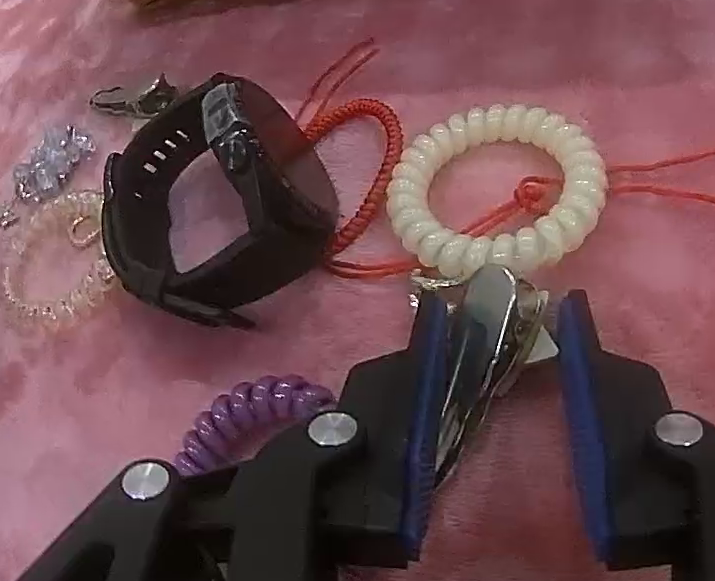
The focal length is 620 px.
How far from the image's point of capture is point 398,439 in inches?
3.39

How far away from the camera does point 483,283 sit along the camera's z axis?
12.2 centimetres

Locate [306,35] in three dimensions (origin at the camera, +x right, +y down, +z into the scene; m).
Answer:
(-0.021, -0.089, 0.208)

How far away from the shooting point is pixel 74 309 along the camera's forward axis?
17.5cm

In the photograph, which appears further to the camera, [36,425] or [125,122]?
[125,122]

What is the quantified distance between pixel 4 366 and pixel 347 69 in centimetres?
14.9

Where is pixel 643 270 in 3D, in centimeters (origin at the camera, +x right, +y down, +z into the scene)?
(6.3, -0.3, 12.7)

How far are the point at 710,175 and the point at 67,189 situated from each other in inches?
8.19

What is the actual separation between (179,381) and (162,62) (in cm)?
13.9

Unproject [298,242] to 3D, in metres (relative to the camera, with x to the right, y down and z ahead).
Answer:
(-0.014, -0.011, 0.144)

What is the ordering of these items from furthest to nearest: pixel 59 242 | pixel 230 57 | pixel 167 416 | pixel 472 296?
pixel 230 57 → pixel 59 242 → pixel 167 416 → pixel 472 296

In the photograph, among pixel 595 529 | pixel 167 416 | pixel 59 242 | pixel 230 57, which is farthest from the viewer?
pixel 230 57

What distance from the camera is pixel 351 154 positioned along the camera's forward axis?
17.2 centimetres

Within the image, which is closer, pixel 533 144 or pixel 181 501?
pixel 181 501

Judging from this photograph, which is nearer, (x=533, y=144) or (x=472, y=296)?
(x=472, y=296)

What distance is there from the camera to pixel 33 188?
0.698 feet

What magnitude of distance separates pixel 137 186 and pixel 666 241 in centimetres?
14.6

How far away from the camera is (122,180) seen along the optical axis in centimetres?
17.1

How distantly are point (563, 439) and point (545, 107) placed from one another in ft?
0.305

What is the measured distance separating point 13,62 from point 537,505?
1.045 feet

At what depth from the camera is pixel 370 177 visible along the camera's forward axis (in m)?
0.166

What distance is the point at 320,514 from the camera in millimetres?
75

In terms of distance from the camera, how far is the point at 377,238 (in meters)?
0.155
